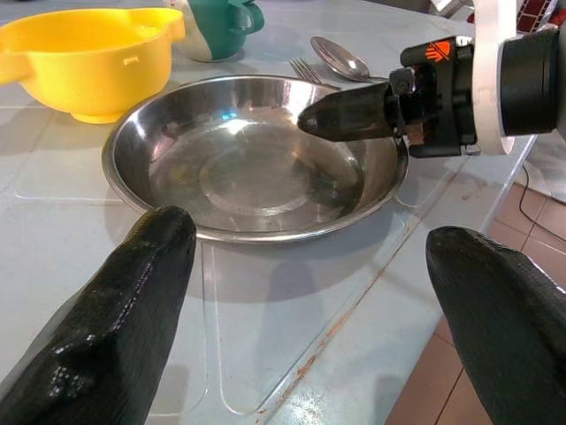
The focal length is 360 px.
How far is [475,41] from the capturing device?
159 mm

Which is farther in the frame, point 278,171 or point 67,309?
point 278,171

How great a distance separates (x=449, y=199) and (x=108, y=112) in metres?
0.226

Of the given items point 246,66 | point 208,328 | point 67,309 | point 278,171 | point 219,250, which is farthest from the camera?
point 246,66

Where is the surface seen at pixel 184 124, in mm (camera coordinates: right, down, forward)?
(-67, -57, 235)

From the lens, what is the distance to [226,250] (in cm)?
17.6

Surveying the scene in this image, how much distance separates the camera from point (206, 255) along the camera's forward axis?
6.79 inches

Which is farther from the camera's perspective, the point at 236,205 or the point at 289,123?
the point at 289,123

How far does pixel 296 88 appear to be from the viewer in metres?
0.252

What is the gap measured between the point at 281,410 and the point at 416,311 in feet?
0.230

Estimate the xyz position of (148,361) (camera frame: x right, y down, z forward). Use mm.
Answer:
(-27, 29, 69)

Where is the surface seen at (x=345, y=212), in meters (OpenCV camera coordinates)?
(0.032, 0.001, 0.200)

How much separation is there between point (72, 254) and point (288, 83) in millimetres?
171

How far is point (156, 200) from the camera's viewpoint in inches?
7.91

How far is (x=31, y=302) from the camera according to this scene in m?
0.151

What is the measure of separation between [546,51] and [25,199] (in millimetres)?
264

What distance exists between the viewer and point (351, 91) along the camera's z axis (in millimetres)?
203

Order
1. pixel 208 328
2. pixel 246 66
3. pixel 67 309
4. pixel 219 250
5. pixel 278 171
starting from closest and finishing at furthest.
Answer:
pixel 67 309 < pixel 208 328 < pixel 219 250 < pixel 278 171 < pixel 246 66

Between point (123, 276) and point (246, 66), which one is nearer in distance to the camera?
point (123, 276)

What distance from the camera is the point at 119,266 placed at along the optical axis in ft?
0.221

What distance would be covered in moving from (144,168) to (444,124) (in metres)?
0.165

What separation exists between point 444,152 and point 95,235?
185 millimetres

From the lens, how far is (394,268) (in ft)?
0.567
